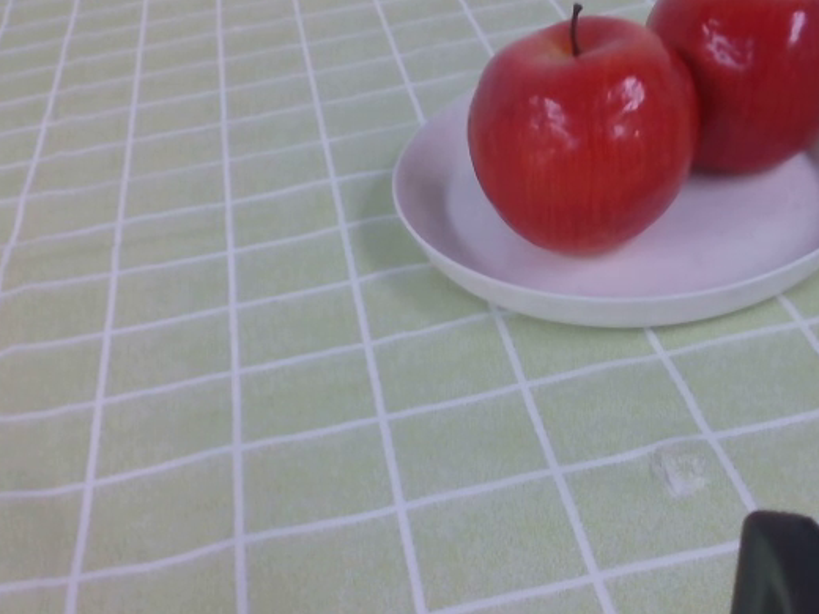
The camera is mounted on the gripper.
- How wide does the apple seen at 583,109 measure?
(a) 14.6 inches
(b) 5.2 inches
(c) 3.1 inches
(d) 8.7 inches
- c
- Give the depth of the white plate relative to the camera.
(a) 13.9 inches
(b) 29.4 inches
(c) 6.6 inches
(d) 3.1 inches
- a
